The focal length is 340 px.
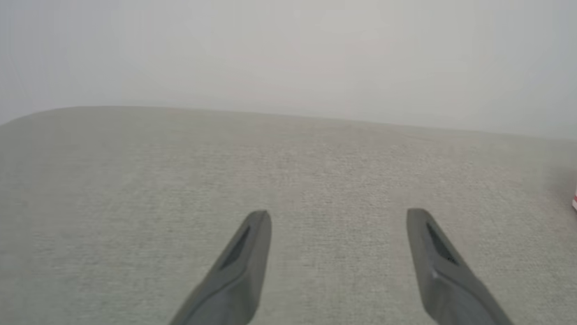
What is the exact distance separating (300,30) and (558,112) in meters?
0.53

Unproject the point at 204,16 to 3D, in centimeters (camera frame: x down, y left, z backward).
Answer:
(-21.9, 12.4, -55.6)

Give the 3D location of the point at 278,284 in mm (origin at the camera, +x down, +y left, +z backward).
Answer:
(76, 6, -210)

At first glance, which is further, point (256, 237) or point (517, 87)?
point (517, 87)

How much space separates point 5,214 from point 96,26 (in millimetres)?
391

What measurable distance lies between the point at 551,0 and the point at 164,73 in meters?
0.65

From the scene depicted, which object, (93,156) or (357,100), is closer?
(93,156)

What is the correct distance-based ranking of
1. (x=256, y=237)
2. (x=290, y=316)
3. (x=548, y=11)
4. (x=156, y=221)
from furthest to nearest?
(x=548, y=11)
(x=156, y=221)
(x=290, y=316)
(x=256, y=237)

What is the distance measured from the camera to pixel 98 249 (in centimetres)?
23.9

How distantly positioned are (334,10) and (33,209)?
18.06 inches

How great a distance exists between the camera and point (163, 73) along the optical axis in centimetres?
60.5

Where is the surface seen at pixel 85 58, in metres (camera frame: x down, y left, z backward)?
(-0.162, 0.315, -0.597)

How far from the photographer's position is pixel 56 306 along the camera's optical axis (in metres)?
0.20

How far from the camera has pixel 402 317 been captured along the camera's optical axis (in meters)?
0.19

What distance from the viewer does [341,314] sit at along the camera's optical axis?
19.2 centimetres

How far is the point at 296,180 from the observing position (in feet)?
0.99

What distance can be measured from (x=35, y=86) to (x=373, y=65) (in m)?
0.56

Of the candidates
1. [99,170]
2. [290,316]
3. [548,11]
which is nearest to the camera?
[290,316]

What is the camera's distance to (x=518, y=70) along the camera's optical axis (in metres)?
0.57

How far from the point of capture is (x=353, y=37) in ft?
1.84

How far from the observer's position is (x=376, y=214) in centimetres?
26.3

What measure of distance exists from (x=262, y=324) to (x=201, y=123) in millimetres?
265

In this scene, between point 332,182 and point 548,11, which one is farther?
point 548,11
